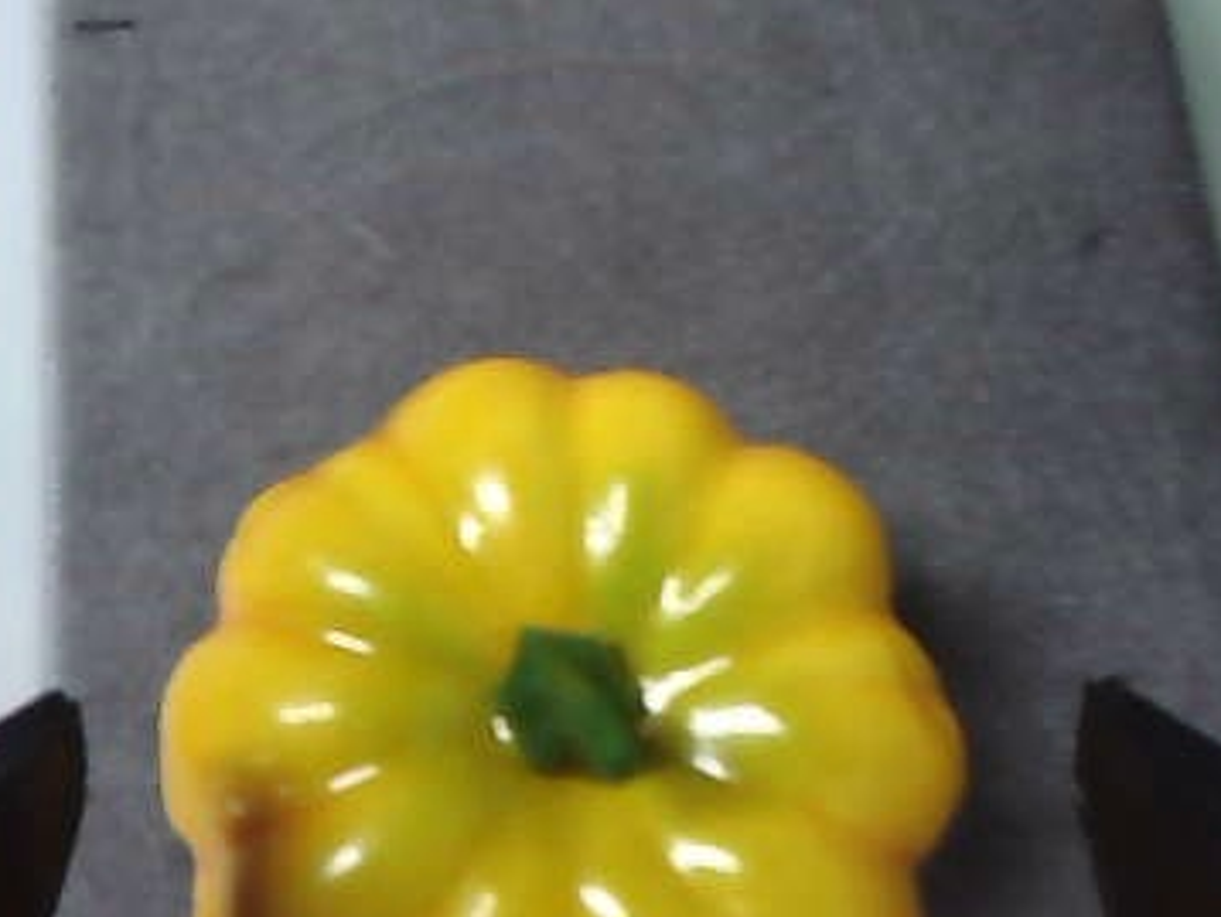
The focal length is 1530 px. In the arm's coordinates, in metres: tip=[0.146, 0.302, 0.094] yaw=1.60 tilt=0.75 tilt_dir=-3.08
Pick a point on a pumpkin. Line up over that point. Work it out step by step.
Pumpkin: pixel (561, 751)
Spot straight below the gripper: (592, 739)
Offset right in the image ≈ -0.002 m
Offset up in the image ≈ -0.001 m
Image right, in the arm's axes = (cos(yaw), sin(yaw)) = (cos(1.60), sin(1.60)) = (-0.029, 1.000)
Image up, in the arm's axes = (-sin(yaw), cos(yaw)) = (-1.000, -0.029)
Move = offset right × image right + offset up × image up = -0.002 × (-0.029, 1.000) + (-0.001) × (-1.000, -0.029) = (0.001, -0.002) m
New position = tip + move = (0.146, 0.302) + (0.001, -0.002) = (0.147, 0.300) m
Distance to move = √(0.001² + (-0.002)²) = 0.002 m
Lined up already (within 0.02 m)? 0.002 < 0.02, so yes
